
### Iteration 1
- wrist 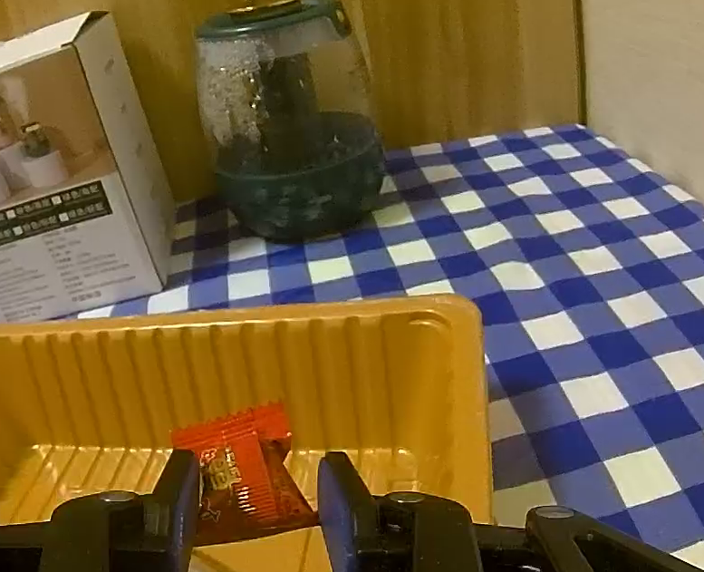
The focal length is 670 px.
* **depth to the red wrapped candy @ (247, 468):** 142 millimeters
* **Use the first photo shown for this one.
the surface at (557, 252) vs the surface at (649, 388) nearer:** The surface at (649, 388)

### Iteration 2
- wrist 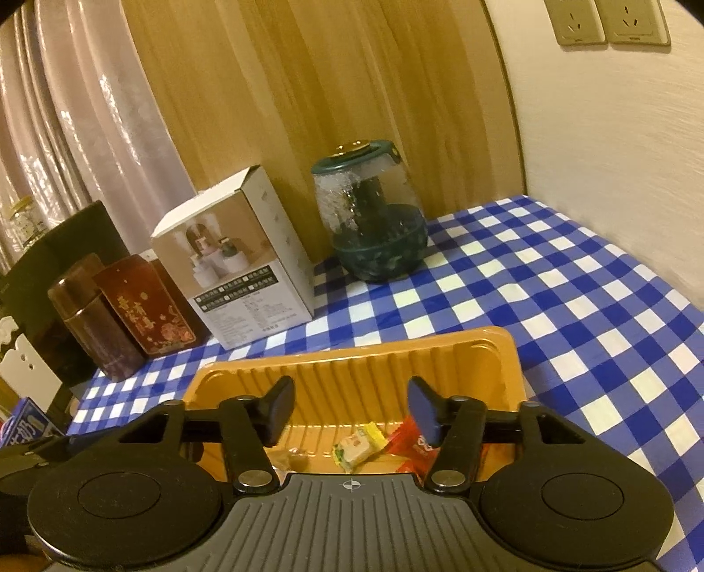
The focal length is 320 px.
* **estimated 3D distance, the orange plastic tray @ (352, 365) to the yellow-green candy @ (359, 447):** 63 millimeters
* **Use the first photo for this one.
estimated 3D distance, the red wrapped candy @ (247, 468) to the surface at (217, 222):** 413 millimeters
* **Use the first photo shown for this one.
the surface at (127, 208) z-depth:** 423 millimeters
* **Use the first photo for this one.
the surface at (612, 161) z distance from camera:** 530 millimeters
